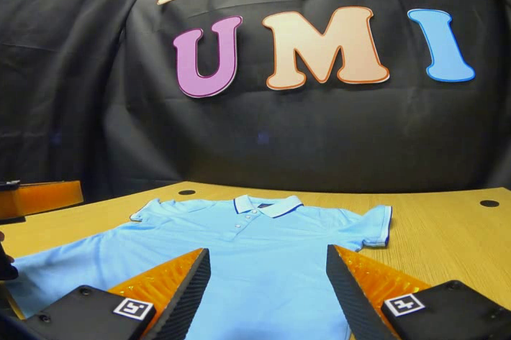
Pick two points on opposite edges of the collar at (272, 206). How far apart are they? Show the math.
True size ≈ 14.5 cm
Endpoints: (234, 205), (296, 207)
Size in the image = sqrt((296 - 234)^2 + (207 - 205)^2) = 62 px
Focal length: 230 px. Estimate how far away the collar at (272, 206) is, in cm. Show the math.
Depth = focal length * true size / size in the image = 230 * 14.5 / 62 = 53.8 cm
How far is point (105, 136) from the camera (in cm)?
82.0
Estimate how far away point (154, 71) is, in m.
0.76
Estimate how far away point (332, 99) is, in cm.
61.2
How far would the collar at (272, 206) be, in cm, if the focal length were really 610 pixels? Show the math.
Depth = focal length * true size / size in the image = 610 * 14.5 / 62 = 142.7 cm
